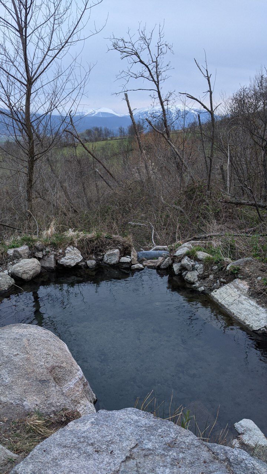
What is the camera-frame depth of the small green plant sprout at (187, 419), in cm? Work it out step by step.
Edge pixels: (189, 410), (184, 428)
True span across the view ≈ 21.5 cm
Span in the image = √((189 − 184)² + (428 − 410)²) = 19 px
Focal length ≈ 300 px
Depth = focal length × true span ÷ span in the image = 300 × 21.5 ÷ 19 = 339.5 cm
